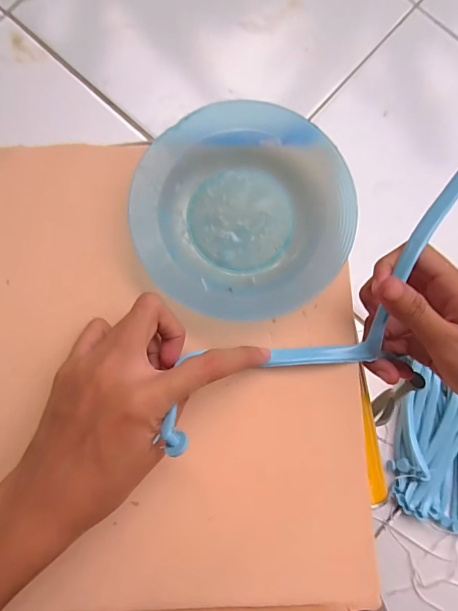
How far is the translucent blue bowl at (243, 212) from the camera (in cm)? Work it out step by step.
Edges: (128, 210), (358, 210)
True size ~ 14.2 cm
Apparent size = 358 - 128 = 230 px
Focal length ~ 400 px
Distance = focal length * true size / apparent size = 400 * 14.2 / 230 = 24.7 cm
